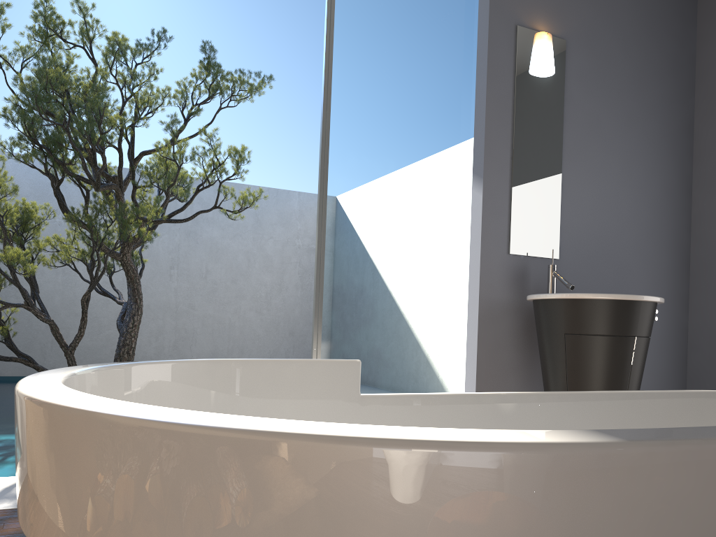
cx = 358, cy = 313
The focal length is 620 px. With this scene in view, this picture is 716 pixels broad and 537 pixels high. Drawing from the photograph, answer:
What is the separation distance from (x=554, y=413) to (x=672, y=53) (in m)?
3.48

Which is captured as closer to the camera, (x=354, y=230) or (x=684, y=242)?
(x=354, y=230)

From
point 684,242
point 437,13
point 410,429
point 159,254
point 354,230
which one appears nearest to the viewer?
point 410,429

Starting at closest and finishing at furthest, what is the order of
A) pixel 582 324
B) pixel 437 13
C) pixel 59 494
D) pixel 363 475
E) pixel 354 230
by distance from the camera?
1. pixel 363 475
2. pixel 59 494
3. pixel 582 324
4. pixel 354 230
5. pixel 437 13

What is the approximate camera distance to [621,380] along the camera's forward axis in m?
2.88

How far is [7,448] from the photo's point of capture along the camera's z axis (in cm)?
380

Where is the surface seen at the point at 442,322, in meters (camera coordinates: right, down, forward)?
(0.46, 0.05, 3.36)

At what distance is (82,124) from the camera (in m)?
4.15

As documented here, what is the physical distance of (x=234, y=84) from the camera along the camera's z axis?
5.13 meters

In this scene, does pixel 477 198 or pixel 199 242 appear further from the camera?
pixel 199 242

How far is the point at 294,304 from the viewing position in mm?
9185

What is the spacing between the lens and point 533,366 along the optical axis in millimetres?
3479

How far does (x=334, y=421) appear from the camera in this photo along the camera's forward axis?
1249mm

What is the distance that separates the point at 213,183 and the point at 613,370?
11.0 feet

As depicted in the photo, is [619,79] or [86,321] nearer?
[619,79]

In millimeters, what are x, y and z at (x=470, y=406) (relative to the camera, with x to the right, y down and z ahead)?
(255, 211, 1398)

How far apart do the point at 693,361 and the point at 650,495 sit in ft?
13.3

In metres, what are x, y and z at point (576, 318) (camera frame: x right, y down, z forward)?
(1.02, 0.02, 2.89)

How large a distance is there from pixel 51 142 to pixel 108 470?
4.82m

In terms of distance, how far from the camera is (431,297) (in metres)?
3.33

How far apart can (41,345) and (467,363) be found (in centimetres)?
631

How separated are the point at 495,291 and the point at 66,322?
20.8 ft

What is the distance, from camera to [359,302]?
3142 mm
